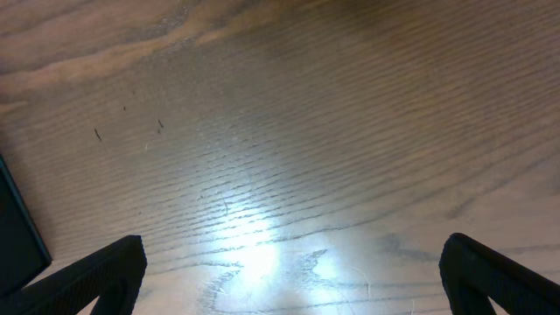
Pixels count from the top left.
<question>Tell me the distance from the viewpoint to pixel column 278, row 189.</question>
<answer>The range from the camera to pixel column 278, row 189 is 22.2 cm.</answer>
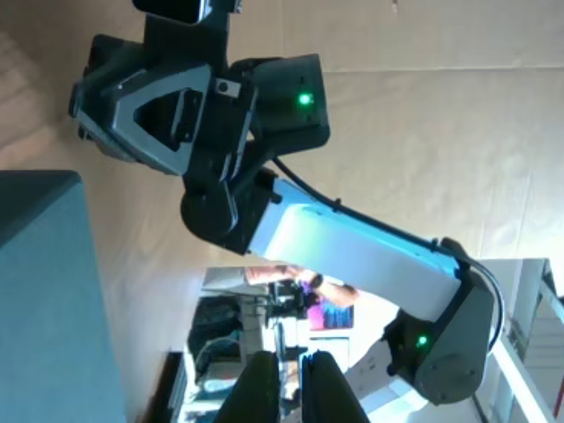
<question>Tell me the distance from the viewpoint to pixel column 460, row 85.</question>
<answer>The range from the camera to pixel column 460, row 85 is 91.1 cm.</answer>
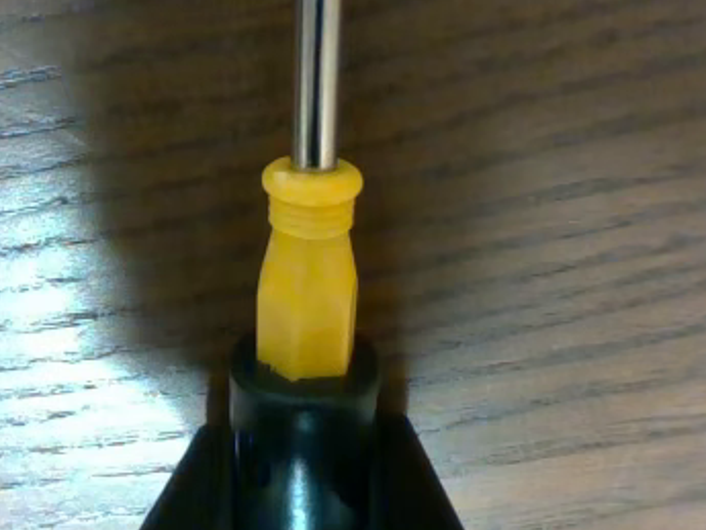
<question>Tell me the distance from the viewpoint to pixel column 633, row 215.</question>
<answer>The range from the camera to pixel column 633, row 215 is 8.7 cm.</answer>
